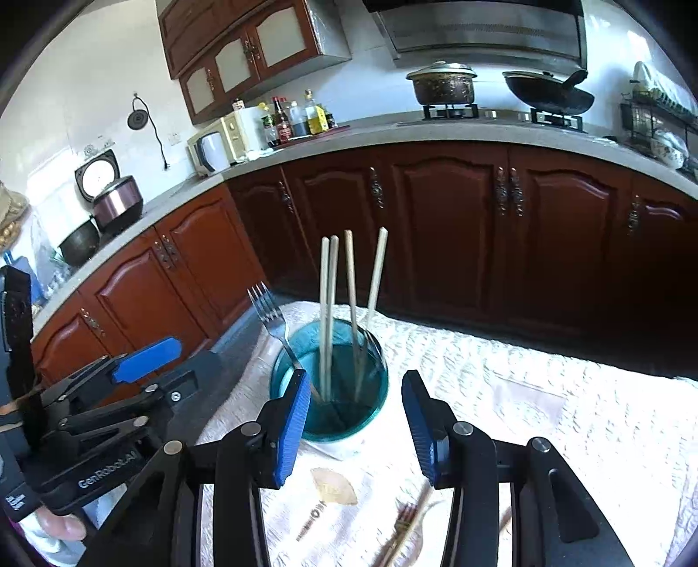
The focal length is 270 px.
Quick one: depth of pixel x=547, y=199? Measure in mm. 552
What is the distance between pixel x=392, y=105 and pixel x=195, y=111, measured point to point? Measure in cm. 123
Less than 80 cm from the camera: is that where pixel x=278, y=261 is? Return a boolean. false
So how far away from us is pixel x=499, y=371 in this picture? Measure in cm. 29
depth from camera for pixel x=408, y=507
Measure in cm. 23
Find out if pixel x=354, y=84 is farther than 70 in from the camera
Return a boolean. false
